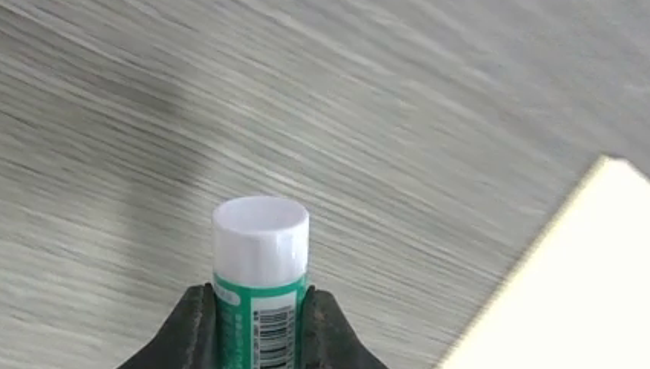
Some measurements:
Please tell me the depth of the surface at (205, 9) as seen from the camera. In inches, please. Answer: 6.1
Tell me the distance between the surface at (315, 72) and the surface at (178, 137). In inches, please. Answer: 1.6
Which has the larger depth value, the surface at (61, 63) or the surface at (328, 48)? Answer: surface at (328, 48)
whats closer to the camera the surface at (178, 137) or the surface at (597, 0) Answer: surface at (178, 137)
